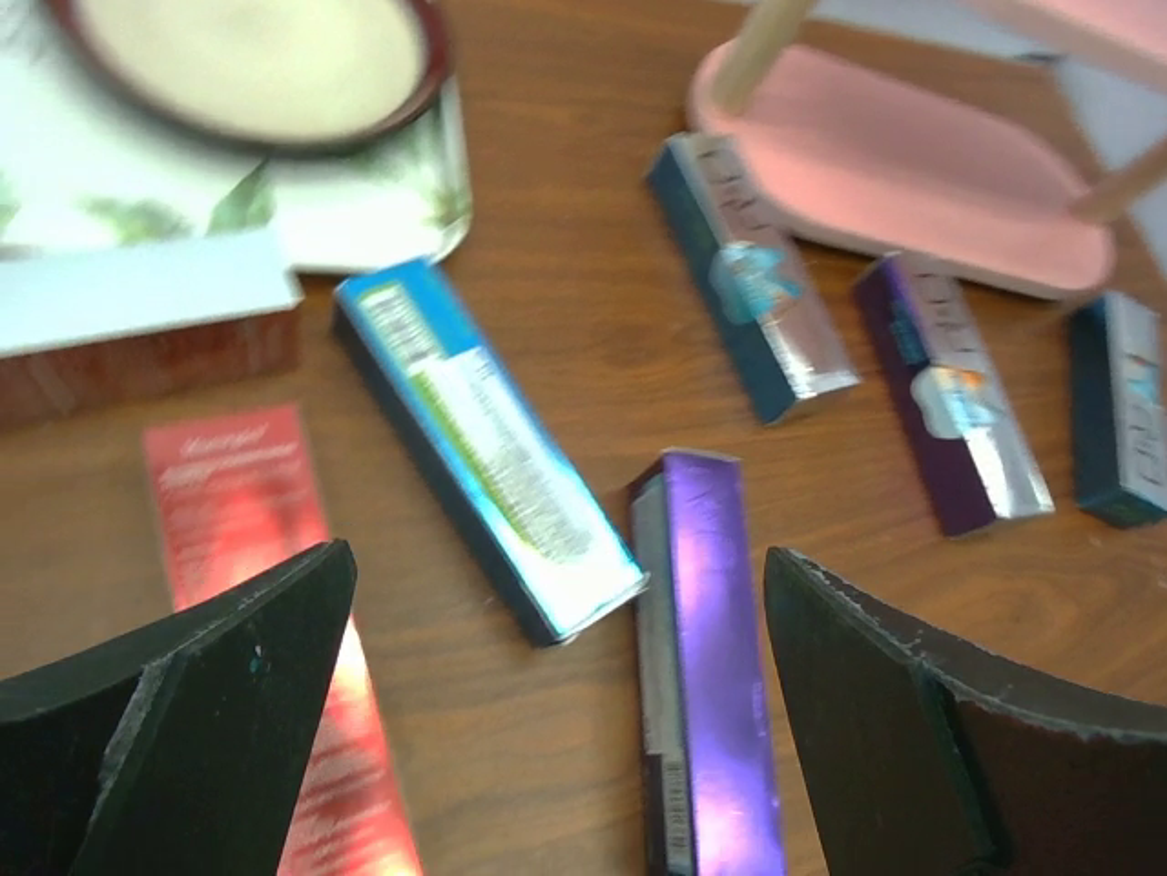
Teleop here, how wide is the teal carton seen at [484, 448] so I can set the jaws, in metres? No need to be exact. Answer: It's about 0.06 metres across.
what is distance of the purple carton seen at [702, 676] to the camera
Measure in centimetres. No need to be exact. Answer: Looks like 30 centimetres.
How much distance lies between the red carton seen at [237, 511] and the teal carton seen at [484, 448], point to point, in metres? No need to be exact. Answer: Around 0.10 metres, point to point.
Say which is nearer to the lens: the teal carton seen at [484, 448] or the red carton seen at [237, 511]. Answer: Going with the red carton.
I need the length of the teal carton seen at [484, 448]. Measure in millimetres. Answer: Roughly 187 millimetres at its longest.
